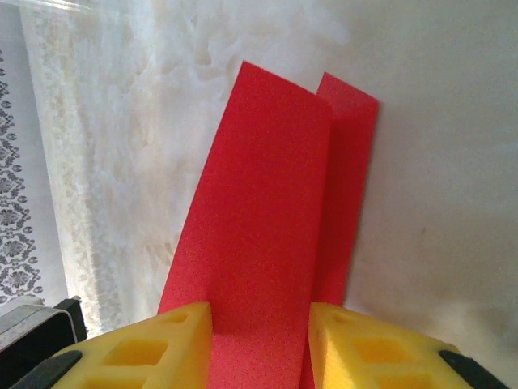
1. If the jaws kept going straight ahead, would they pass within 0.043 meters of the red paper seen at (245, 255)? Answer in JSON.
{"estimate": true}
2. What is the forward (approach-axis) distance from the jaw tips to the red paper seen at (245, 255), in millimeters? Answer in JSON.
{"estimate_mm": 6}
